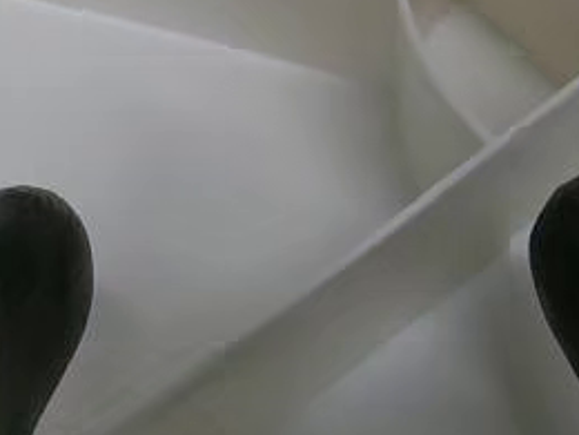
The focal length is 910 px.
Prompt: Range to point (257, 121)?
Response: 13.8 centimetres

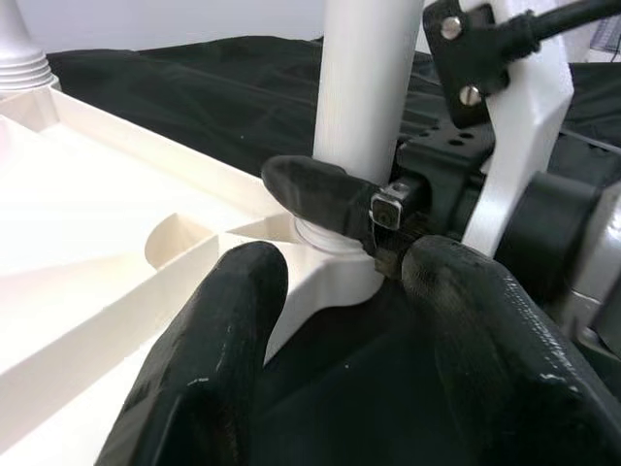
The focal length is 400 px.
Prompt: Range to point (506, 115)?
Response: 10.6 centimetres

